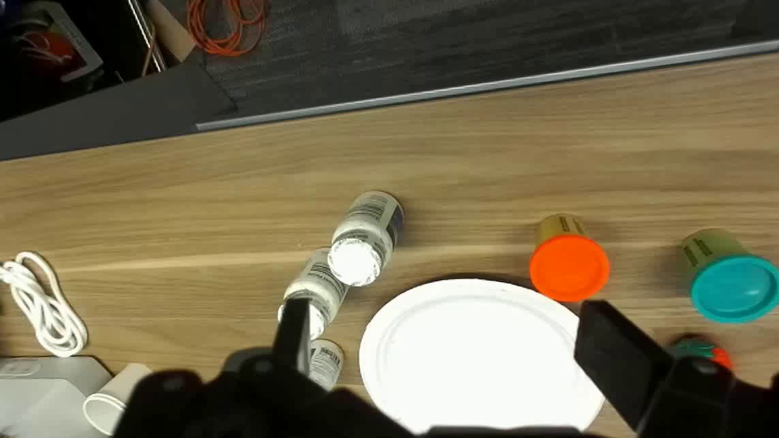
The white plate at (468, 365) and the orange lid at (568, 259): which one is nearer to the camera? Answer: The orange lid is nearer.
